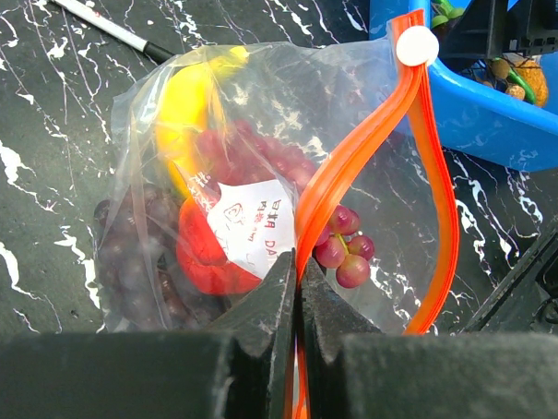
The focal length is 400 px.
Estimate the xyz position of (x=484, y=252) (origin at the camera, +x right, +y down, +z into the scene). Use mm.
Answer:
(232, 48, 432)

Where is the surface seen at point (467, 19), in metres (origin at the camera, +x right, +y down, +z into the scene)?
(0.188, -0.189, 0.385)

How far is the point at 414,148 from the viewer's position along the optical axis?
0.44 m

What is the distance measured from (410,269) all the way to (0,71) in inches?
15.19

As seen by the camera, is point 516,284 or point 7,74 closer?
point 7,74

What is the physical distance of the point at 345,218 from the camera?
25.0 centimetres

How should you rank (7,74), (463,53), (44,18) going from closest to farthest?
(7,74) → (44,18) → (463,53)

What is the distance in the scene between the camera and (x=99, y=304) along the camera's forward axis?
29.0 cm

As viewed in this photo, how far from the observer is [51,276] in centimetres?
28.5

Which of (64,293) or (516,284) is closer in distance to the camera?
(64,293)

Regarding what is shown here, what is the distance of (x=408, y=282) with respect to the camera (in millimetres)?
386

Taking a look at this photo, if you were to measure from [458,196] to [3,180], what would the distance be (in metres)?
0.42

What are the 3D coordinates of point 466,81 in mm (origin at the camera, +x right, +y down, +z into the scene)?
(148, -101, 305)

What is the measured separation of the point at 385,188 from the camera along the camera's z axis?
1.334ft

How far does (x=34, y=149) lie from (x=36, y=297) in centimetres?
10.8

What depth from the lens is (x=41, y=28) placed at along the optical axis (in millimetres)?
329

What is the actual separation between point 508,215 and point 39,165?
18.93 inches

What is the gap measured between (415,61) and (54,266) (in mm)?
272

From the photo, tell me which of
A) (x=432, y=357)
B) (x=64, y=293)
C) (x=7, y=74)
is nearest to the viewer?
(x=432, y=357)

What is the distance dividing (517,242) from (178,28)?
1.432 ft

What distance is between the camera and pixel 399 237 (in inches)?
15.62

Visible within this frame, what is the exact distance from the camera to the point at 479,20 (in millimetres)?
373

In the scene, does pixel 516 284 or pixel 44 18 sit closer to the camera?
pixel 44 18
